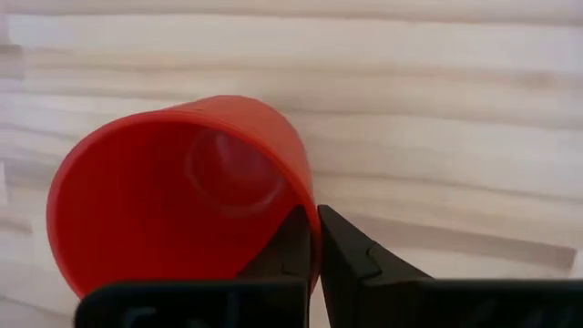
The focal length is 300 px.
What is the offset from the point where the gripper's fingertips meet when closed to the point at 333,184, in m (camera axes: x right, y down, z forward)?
(0.018, -0.007, 0.078)

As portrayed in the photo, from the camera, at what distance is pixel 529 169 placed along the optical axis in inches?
6.25

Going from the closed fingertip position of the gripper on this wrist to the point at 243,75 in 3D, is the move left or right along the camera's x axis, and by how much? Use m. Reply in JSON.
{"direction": "left", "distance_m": 0.040}

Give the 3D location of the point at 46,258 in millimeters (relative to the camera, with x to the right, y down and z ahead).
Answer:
(-217, 83, 262)

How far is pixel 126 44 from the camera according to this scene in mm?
209

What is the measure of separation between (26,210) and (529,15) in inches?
15.35

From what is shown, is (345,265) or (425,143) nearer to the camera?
(345,265)

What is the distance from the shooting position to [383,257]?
6.7 centimetres

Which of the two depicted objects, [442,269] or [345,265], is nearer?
[345,265]

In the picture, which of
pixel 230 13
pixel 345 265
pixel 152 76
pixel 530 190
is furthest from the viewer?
pixel 152 76

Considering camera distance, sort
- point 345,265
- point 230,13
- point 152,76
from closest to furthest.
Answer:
point 345,265 → point 230,13 → point 152,76

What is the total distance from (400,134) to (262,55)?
9.8 centimetres

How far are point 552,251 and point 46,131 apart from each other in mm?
362

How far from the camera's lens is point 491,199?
166 mm

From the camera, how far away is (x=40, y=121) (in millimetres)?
240

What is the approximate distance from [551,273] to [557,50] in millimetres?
120

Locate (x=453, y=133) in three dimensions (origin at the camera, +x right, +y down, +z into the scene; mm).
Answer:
(93, -18, 166)

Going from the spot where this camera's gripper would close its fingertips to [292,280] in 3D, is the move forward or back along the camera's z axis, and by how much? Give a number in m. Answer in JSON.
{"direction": "back", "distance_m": 0.073}

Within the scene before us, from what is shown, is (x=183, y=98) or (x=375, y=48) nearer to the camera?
(x=375, y=48)

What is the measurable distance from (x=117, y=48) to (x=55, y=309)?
24.3 centimetres

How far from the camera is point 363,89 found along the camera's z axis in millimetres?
174

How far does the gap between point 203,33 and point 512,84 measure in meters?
0.184

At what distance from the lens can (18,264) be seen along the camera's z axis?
0.895 feet

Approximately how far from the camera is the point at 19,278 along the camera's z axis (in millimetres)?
275

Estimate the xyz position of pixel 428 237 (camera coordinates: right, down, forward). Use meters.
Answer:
(0.084, 0.043, 0.177)

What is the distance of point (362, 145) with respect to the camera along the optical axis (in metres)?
0.179

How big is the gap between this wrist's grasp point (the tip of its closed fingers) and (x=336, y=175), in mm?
80
